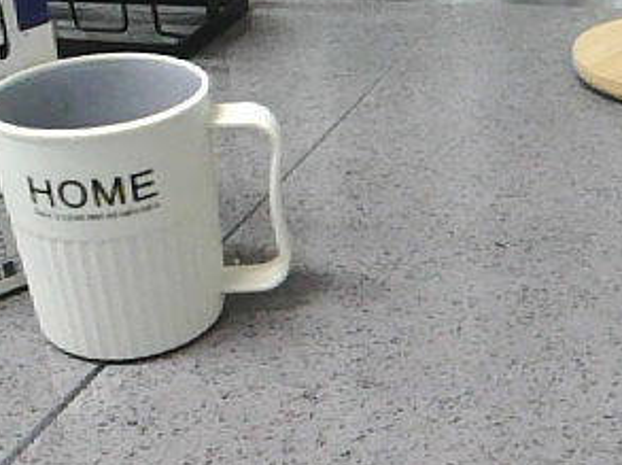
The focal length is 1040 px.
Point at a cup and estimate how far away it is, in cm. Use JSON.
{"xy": [98, 139], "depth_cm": 33.8}
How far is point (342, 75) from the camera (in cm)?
65.5
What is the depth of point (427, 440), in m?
0.341
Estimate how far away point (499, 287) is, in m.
0.422
